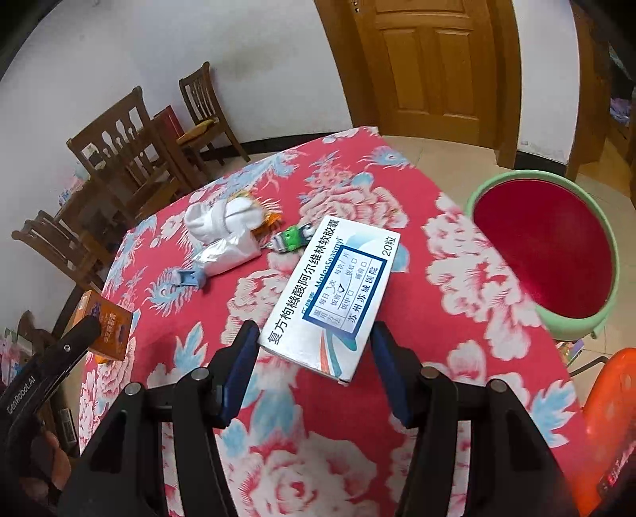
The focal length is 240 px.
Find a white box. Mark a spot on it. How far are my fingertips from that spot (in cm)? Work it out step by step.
Where the fingertips would meet: pixel (318, 330), depth ≈ 12.9 cm
White box: pixel (321, 320), depth ≈ 11.4 cm
Ahead = object depth - fingertip depth = 11.4 - 12.9 = -1.5 cm
Right of the fingertips ≈ 0.1 cm
Down from the fingertips ≈ -1.0 cm
Distance = sqrt(ahead^2 + right^2 + down^2) = sqrt((-1.5)^2 + 0.1^2 + (-1.0)^2) = 1.8 cm
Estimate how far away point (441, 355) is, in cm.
14.4
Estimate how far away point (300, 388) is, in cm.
15.9
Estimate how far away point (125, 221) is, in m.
0.920
